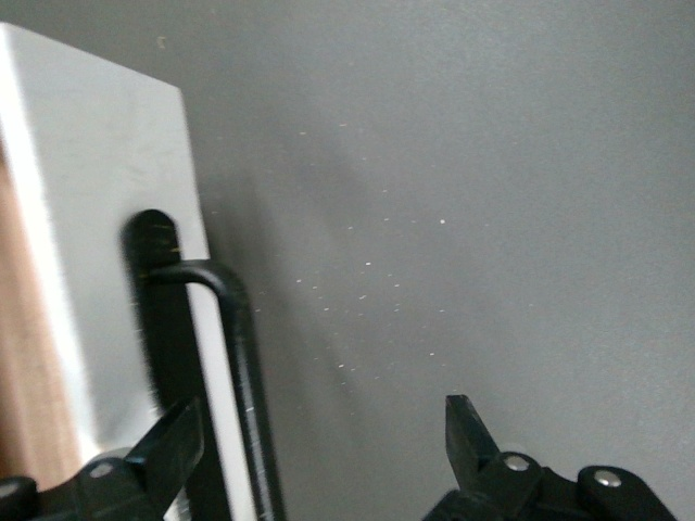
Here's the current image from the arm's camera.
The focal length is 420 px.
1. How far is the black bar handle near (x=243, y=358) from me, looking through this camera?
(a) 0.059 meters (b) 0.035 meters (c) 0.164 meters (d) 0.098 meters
(c) 0.164 meters
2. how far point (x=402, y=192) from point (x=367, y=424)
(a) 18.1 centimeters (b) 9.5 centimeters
(a) 18.1 centimeters
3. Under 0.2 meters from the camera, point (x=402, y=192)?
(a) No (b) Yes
(a) No
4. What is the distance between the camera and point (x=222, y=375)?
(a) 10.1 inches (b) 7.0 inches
(b) 7.0 inches
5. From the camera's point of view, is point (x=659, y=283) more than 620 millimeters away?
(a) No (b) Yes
(a) No
